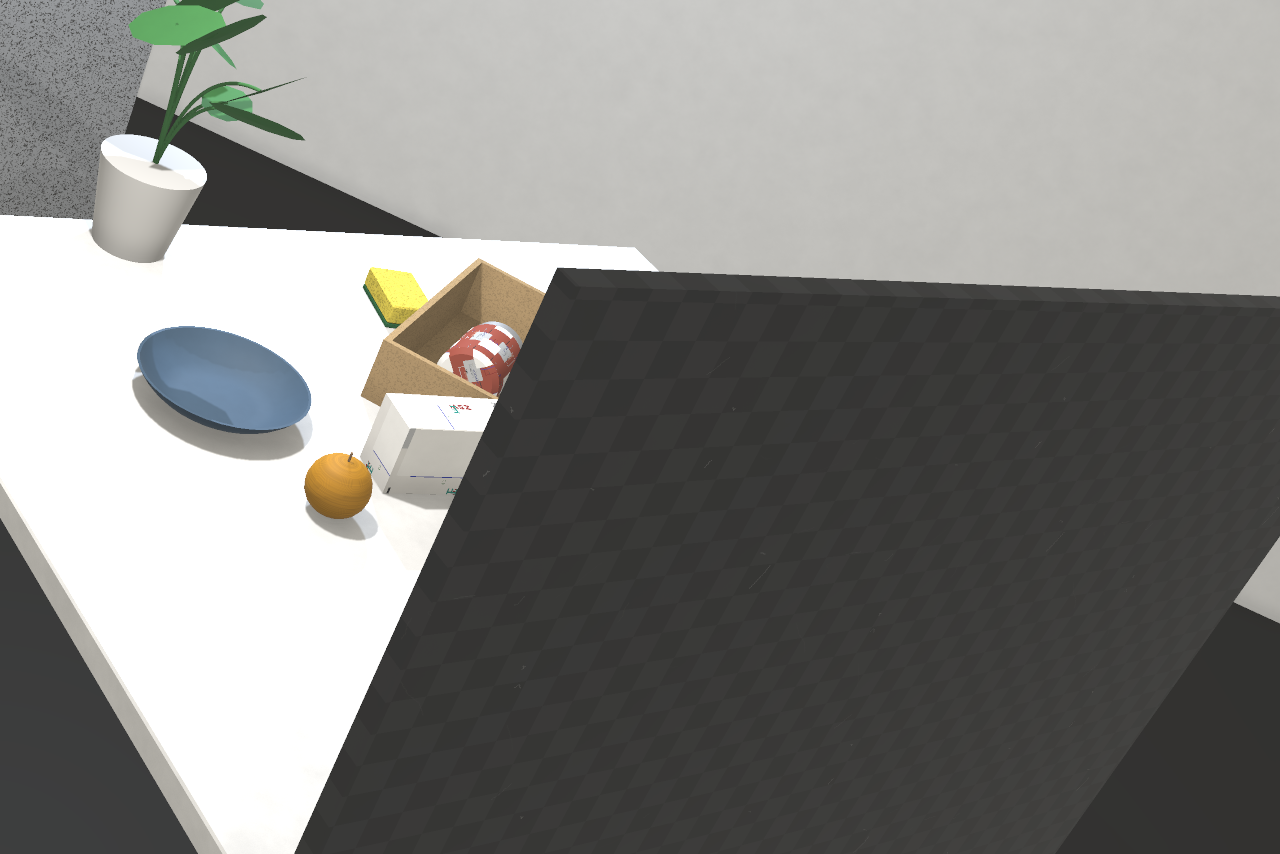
- the jar at column 484, row 356 z distance from camera: 2.08 meters
- distance from camera to the box at column 424, row 442: 1.90 meters
- estimated depth of the bowl at column 223, row 380: 1.96 meters
